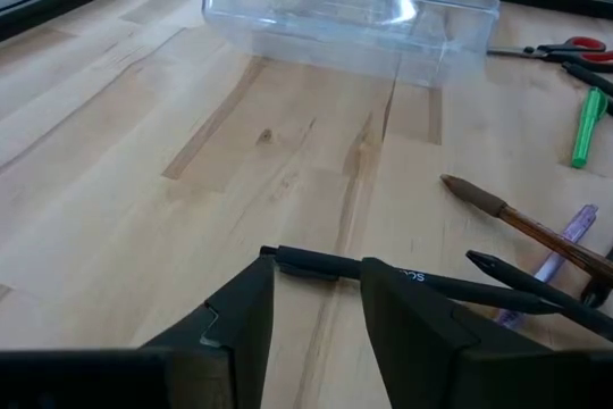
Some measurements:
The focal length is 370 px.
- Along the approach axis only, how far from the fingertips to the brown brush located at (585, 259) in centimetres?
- 7.5 centimeters
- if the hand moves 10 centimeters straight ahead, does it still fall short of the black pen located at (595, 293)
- no
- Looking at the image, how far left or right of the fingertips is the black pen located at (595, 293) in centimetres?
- 15.6 centimeters right
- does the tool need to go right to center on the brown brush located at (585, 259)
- yes
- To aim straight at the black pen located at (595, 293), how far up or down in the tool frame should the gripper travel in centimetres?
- 5.4 centimeters down
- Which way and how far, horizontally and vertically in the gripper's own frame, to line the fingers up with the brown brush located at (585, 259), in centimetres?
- 14.8 centimeters right and 3.5 centimeters down
